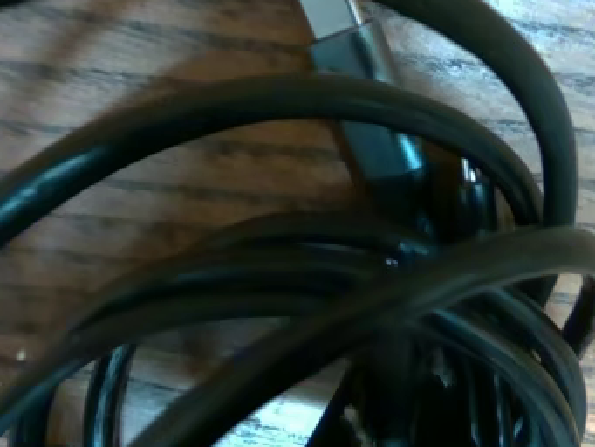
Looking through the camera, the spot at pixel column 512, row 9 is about 0.077 metres away.
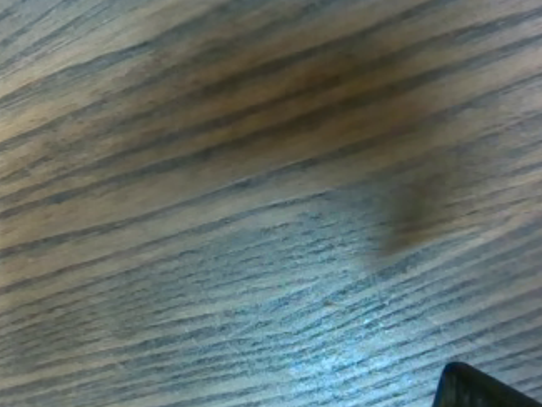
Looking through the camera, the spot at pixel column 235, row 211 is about 0.123 metres away.
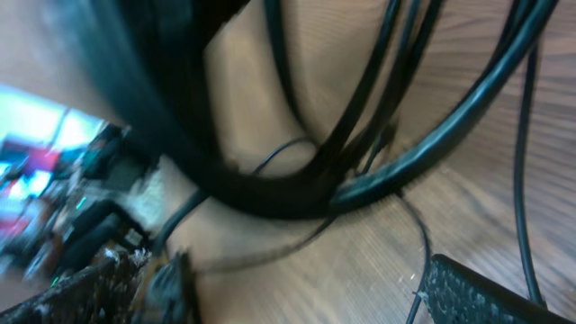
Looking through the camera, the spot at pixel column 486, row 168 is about 0.212 metres away.
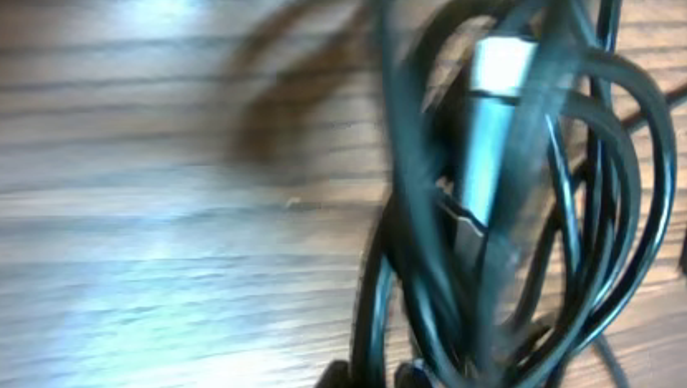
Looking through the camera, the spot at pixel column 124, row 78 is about 0.097 metres away.
